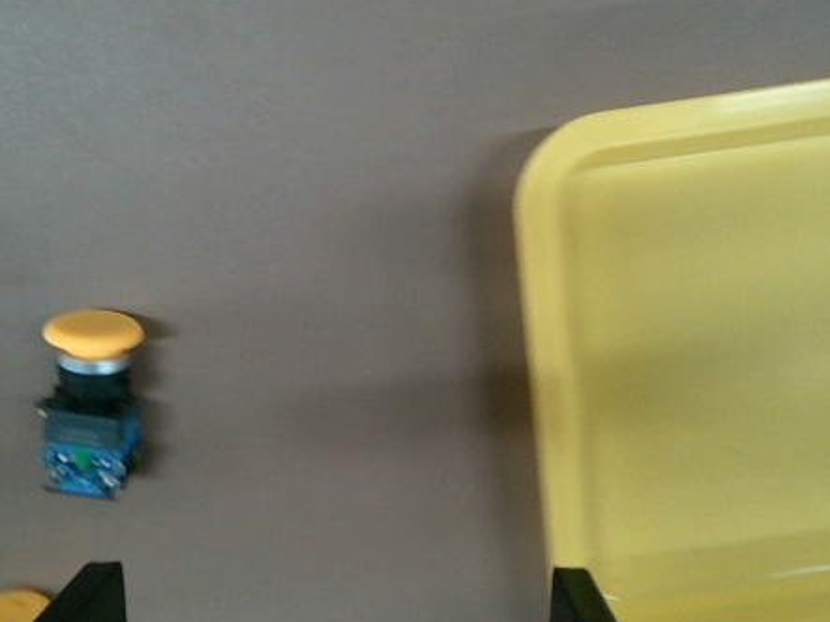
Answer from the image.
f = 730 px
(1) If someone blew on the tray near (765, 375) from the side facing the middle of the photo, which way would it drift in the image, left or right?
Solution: right
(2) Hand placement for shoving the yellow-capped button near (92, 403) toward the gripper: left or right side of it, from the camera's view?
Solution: left
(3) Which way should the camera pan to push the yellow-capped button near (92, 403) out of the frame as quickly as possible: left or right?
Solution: right
